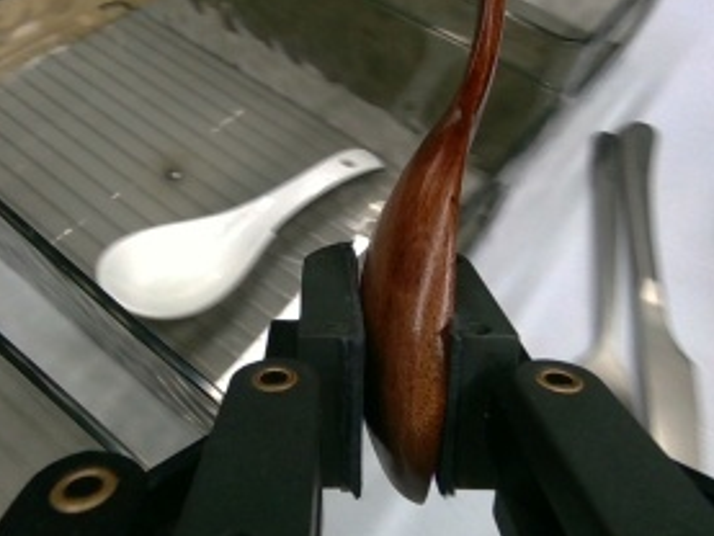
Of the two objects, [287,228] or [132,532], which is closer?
[132,532]

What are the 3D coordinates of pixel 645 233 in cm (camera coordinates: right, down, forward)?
(13.1, -1.6, 26.0)

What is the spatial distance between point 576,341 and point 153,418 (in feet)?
0.541

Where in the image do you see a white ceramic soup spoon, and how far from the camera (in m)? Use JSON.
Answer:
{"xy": [212, 243], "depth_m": 0.218}

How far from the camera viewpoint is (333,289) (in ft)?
0.299

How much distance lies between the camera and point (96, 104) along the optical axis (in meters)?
0.269

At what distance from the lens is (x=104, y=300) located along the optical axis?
13.3 cm

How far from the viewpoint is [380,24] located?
0.232m

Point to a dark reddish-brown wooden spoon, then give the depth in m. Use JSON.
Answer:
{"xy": [418, 248], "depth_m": 0.084}

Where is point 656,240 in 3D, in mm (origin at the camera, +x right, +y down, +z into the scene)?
(138, -13, 263)

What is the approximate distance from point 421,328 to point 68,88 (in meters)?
0.266

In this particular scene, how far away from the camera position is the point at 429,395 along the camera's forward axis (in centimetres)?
7.9

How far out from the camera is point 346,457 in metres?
0.080

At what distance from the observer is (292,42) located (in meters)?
0.264

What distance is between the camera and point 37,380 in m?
0.193

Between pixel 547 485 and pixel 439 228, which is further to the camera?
pixel 439 228

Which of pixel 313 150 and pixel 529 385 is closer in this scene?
pixel 529 385

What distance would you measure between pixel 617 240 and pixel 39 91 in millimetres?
287

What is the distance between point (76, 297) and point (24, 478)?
69 millimetres
